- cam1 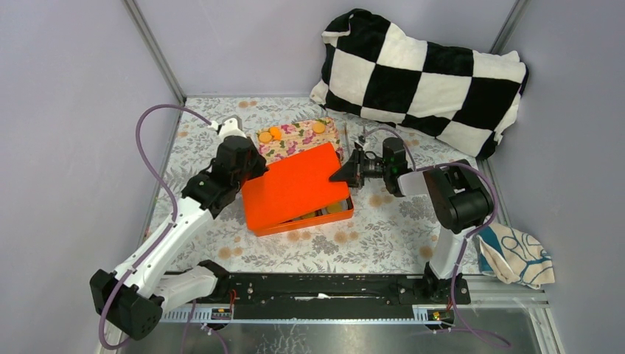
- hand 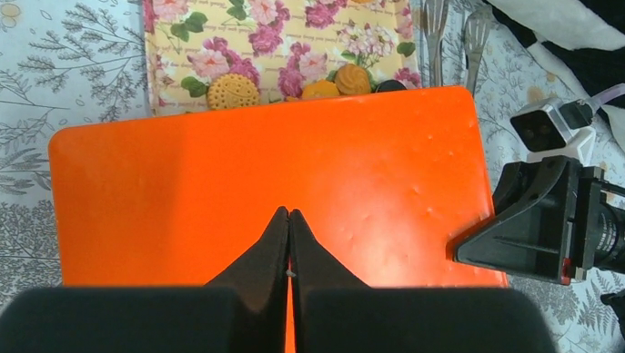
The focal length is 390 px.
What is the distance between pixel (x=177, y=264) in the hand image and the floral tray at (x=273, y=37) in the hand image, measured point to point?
24.7 centimeters

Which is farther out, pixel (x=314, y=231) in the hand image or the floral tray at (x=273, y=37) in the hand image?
The floral tray at (x=273, y=37) in the hand image lies farther out.

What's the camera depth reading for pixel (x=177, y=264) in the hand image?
Looks like 25.3 centimeters.

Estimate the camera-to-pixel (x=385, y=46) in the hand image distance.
Close to 45.5 centimeters.

